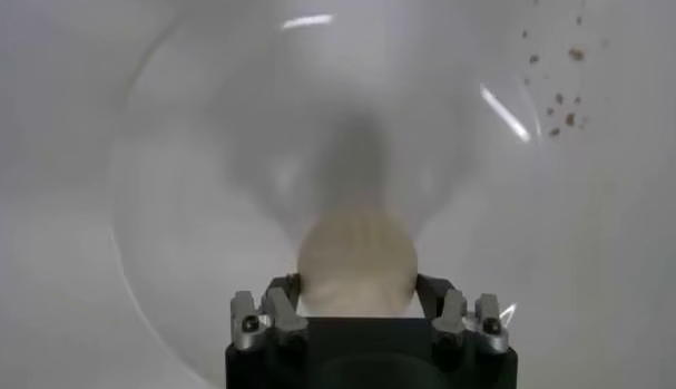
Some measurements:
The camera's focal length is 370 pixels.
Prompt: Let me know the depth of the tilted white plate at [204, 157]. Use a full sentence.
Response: The estimated depth of the tilted white plate at [204, 157] from the camera is 26.2cm.

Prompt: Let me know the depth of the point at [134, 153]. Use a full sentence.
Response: The estimated depth of the point at [134, 153] from the camera is 24.4cm.

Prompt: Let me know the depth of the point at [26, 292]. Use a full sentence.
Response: The estimated depth of the point at [26, 292] from the camera is 25.3cm.

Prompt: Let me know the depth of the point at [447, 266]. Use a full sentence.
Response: The estimated depth of the point at [447, 266] from the camera is 30.0cm.

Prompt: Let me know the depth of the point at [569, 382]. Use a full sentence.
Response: The estimated depth of the point at [569, 382] from the camera is 31.7cm.

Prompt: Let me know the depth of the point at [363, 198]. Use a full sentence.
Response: The estimated depth of the point at [363, 198] from the camera is 28.7cm.

